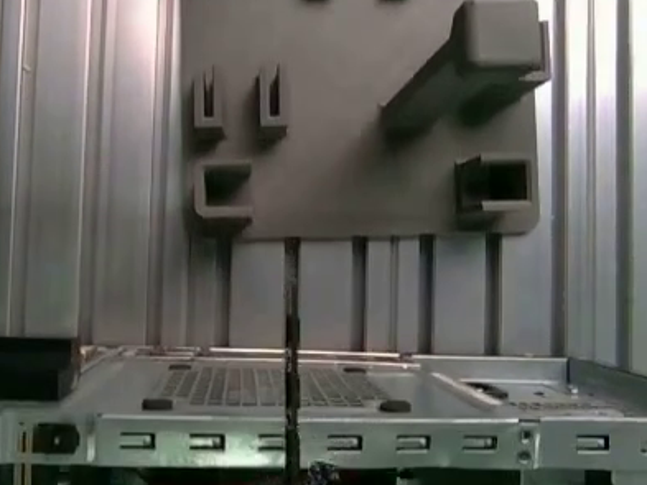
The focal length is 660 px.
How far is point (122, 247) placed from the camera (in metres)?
0.369

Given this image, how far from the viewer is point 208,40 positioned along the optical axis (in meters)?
0.375

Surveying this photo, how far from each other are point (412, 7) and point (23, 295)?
0.926 ft

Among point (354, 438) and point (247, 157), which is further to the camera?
point (247, 157)

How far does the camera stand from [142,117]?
373mm

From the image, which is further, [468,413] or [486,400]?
[486,400]

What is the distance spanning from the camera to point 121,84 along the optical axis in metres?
0.372

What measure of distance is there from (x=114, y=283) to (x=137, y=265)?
0.017 metres

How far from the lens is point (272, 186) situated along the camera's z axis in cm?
37.6

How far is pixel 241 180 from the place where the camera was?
35.5 centimetres

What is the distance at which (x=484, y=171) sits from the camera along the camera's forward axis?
0.371 m

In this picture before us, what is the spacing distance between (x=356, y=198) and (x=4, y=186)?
205mm

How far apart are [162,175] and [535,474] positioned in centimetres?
24.9

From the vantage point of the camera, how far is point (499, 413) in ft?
0.741

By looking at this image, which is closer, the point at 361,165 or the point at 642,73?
the point at 361,165

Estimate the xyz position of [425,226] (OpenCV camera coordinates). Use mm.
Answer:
(58, -10, 387)

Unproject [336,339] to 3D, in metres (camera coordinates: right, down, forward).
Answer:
(0.007, 0.056, 0.383)
